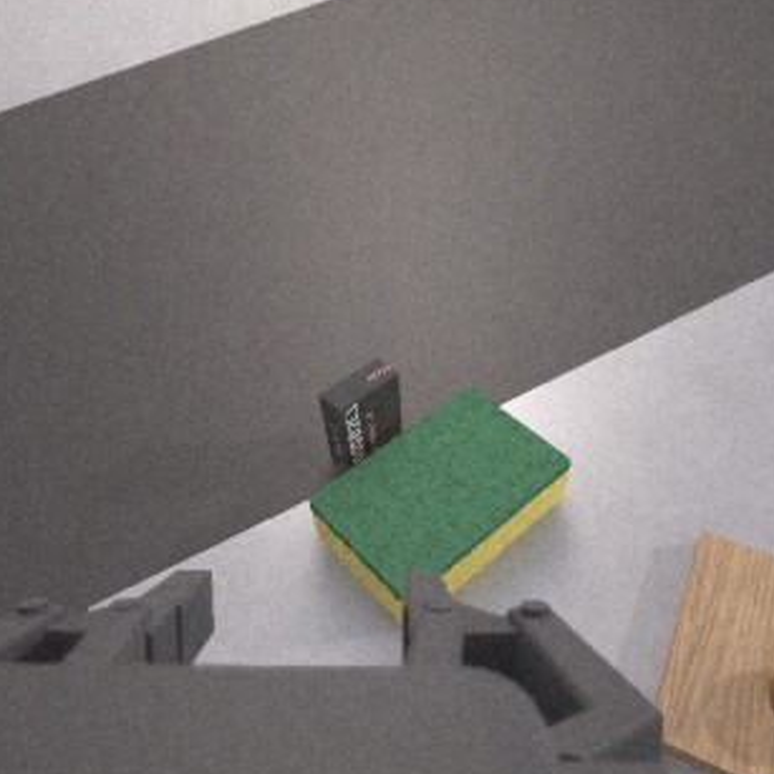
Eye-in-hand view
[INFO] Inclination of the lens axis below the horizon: 46 deg
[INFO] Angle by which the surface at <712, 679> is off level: 0 deg
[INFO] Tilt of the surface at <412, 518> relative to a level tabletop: 0 deg
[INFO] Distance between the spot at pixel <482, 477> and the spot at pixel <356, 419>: 7 cm
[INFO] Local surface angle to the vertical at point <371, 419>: 0 deg
